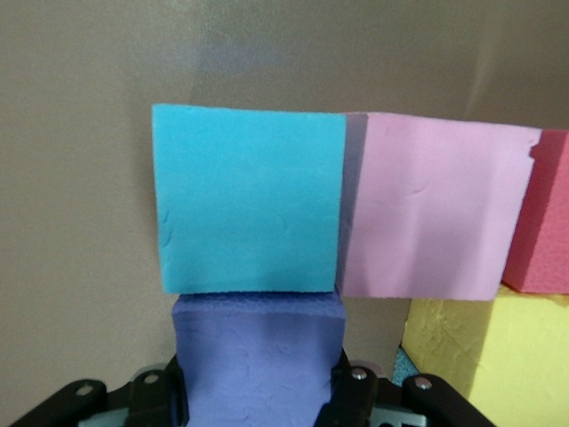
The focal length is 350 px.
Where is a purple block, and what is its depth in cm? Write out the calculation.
Pixel: (260, 351)
Edges: (179, 359), (337, 359)
Apparent size = 337 - 179 = 158 px
Real size: about 5.2 cm
Depth = focal length * real size / apparent size = 350 * 5.2 / 158 = 11.5 cm
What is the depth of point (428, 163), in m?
0.11
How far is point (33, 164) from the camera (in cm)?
15.4
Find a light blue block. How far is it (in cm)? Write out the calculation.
Pixel: (247, 181)
Edges: (157, 199), (339, 199)
Apparent size = 339 - 157 = 182 px
Real size: about 5.5 cm
Depth = focal length * real size / apparent size = 350 * 5.5 / 182 = 10.6 cm
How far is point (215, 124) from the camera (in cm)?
9.8
